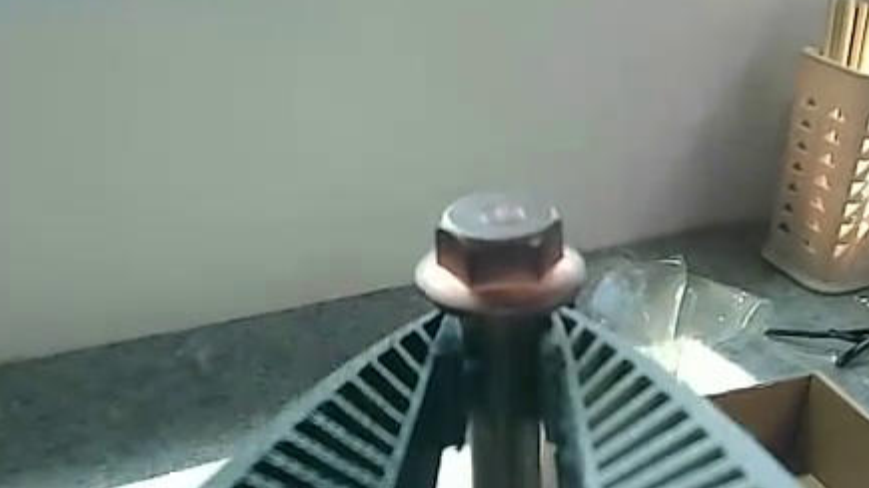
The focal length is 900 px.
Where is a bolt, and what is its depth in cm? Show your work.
Pixel: (500, 275)
Opposite edges: (436, 243), (562, 243)
Size in pixels = 562 - 436 = 126 px
True size ≈ 1.5 cm
Distance = focal length × true size / size in pixels = 900 × 1.5 / 126 = 10.7 cm
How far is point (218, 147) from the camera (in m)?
0.491
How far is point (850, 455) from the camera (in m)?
0.429
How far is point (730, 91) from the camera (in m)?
0.665
